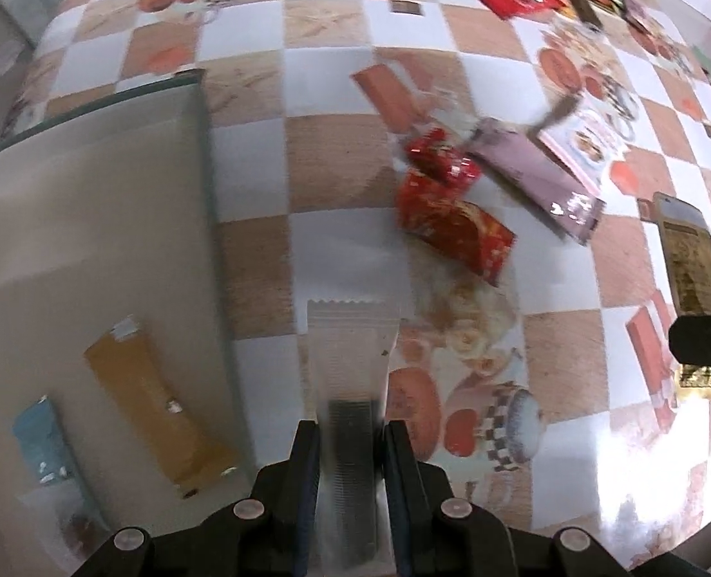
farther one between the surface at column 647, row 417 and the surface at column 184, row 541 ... surface at column 647, row 417
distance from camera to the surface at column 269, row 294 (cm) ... 21.0
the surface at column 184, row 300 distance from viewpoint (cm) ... 20.0
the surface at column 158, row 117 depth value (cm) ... 21.8
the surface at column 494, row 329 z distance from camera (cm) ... 21.8
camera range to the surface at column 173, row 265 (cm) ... 20.4
